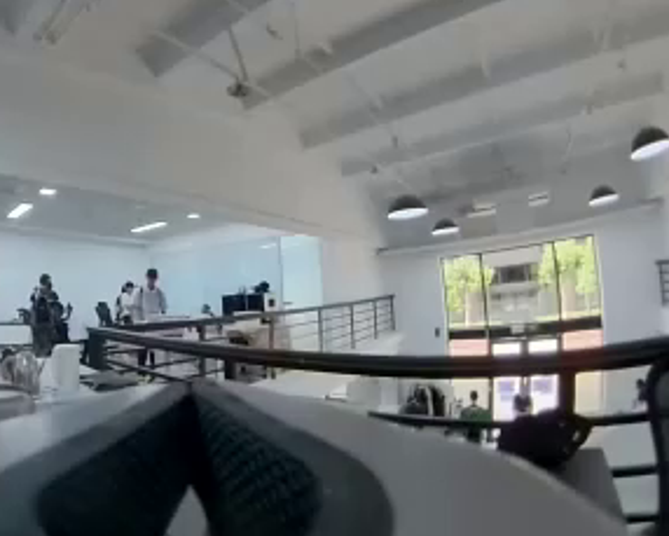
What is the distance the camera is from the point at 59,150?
2.034 metres

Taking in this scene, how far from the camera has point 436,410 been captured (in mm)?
8209

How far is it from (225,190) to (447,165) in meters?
4.432

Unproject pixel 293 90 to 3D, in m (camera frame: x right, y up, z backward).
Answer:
(-0.369, 2.004, -3.737)

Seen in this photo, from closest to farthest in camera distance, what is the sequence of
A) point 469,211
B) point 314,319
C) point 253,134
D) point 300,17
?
point 300,17, point 253,134, point 314,319, point 469,211

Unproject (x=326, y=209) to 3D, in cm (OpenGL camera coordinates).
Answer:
(-11.3, 94.6, -588.1)

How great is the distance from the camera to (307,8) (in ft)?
9.019

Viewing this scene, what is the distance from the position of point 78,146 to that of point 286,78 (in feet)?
8.086

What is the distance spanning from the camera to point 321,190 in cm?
581.7

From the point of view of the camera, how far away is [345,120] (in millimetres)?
4991

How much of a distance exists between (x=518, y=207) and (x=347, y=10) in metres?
5.108

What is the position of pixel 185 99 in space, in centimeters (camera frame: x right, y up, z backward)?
(-145.1, 174.6, -314.8)

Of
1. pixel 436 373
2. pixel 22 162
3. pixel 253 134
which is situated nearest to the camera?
pixel 436 373

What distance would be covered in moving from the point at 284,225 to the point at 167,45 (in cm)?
287.4

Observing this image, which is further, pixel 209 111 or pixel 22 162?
pixel 209 111

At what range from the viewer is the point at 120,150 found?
2.558 m

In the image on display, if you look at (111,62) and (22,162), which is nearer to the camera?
(22,162)

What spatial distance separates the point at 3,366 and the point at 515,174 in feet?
24.985

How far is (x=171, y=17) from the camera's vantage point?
2.271m

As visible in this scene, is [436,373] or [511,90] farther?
[511,90]

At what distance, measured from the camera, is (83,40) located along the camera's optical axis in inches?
81.33

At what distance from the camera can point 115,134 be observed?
98.82 inches

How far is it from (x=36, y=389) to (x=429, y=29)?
4.203 m
